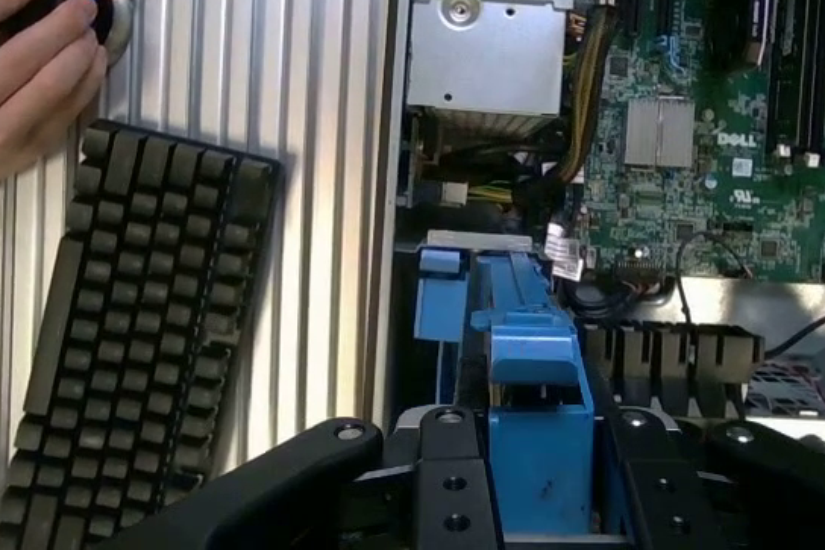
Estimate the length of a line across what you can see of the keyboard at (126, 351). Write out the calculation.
Real size ≈ 11.9 cm
Edge pixels: (41, 332), (227, 375)
Size in pixels = √((227 - 41)² + (375 - 332)²) = 191 px
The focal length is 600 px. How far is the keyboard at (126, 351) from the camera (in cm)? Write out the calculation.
Depth = focal length × real size / size in pixels = 600 × 11.9 / 191 = 37.4 cm
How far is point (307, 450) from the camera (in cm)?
9.5
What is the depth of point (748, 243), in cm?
39.9
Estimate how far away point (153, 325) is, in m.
0.374
